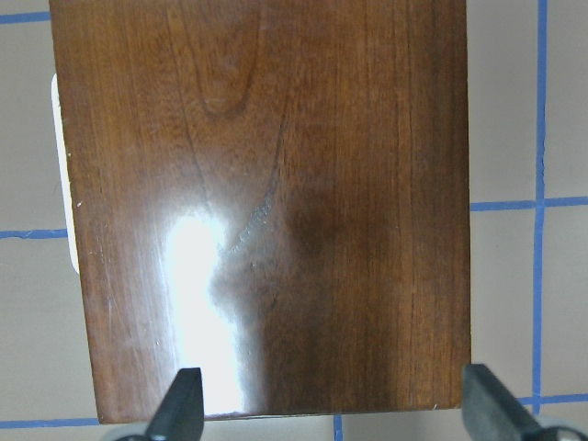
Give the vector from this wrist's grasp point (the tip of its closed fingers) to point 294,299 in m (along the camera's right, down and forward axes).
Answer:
(-0.014, -0.008, 0.112)

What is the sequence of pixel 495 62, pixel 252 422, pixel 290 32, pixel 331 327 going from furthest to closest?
pixel 252 422 > pixel 495 62 > pixel 331 327 > pixel 290 32

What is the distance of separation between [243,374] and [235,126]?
0.160m

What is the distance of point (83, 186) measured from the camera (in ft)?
0.863

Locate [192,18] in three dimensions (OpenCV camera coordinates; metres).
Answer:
(-0.062, -0.119, 0.251)

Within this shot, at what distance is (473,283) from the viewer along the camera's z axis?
0.498m

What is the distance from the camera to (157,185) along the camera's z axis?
0.862 feet

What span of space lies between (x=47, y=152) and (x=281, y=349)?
15.25 inches

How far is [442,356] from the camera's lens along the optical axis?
277mm

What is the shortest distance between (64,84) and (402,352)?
0.269m

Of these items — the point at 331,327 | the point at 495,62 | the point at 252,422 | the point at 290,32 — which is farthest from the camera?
the point at 252,422

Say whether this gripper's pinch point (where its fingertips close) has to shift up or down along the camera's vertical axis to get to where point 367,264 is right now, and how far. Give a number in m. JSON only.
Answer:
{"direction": "up", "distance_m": 0.030}

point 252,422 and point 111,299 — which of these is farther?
point 252,422

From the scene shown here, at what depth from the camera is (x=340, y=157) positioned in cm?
26.0

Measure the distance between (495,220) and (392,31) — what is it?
0.314 m

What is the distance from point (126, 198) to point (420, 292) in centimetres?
19.4

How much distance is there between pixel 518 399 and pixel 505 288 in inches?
5.58

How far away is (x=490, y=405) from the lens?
0.407 ft

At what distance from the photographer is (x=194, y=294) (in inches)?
10.70

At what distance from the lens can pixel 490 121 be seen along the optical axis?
0.475 metres

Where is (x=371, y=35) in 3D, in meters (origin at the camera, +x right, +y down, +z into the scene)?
(0.044, -0.109, 0.252)

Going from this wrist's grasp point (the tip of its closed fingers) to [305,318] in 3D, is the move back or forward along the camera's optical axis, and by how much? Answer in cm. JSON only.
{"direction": "forward", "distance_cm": 11.4}

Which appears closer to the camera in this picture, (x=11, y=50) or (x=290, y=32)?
(x=290, y=32)

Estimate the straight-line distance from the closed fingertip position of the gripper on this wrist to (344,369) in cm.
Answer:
12.6

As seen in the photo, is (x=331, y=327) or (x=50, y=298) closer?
(x=331, y=327)

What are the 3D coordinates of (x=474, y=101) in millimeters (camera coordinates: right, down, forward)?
(196, -131, 472)

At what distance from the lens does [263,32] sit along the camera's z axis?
252mm
